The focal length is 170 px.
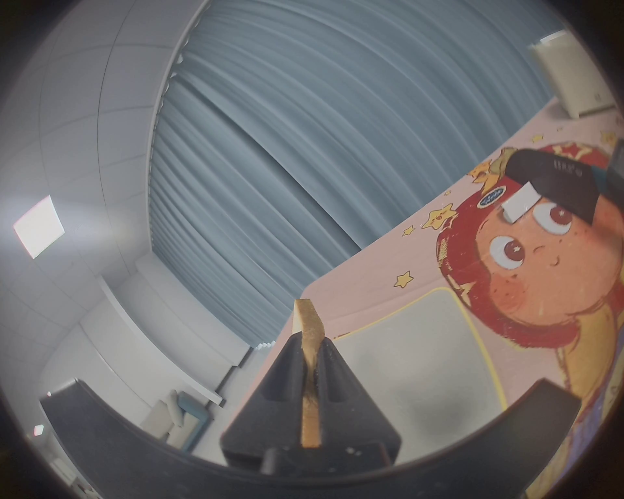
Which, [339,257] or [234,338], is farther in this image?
[234,338]

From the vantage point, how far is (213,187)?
1231 millimetres

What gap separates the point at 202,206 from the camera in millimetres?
1402

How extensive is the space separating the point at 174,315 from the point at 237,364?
1529 mm

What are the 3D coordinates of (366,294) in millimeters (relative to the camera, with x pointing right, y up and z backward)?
(107, -88, -316)

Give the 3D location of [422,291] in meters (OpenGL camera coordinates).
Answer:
(0.154, -0.060, -0.208)

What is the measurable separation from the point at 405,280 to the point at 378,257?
13.7cm

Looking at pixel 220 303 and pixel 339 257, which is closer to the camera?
pixel 339 257

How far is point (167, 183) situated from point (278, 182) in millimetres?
1513

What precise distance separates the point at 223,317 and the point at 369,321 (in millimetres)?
3116

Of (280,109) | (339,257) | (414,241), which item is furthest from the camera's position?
(339,257)

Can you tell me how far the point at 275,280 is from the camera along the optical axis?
1.54 metres

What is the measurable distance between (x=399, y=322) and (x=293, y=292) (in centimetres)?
140.4

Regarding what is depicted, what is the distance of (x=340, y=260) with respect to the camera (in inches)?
45.27

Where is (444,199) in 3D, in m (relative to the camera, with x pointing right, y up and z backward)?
(0.304, 0.114, -0.320)

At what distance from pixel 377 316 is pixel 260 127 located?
112.0 centimetres

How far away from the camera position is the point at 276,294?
5.406ft

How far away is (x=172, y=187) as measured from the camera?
1.45 m

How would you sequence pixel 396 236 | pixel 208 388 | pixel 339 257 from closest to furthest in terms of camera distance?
1. pixel 396 236
2. pixel 339 257
3. pixel 208 388

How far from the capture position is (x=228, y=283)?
1.91m

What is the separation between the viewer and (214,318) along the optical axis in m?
2.82

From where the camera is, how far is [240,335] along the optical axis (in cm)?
280.4

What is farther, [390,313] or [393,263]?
[393,263]
